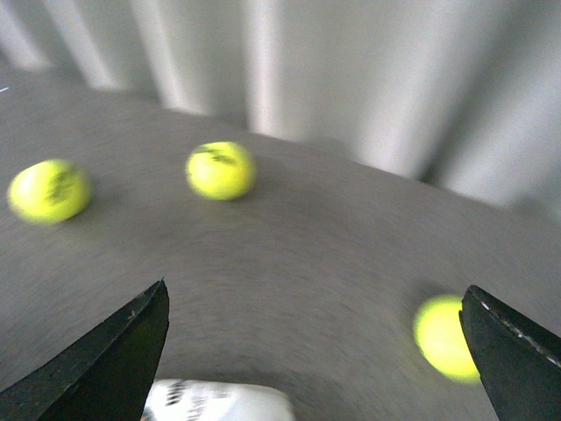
Question: which way to nudge the arm for the fuzzy yellow ball at (221,167), left or right
Answer: Left, judging by the image.

Question: How far must the end effector move forward until its tips are level with the fuzzy yellow ball at (221,167) in inches? Round it.
Answer: 11 in ahead.

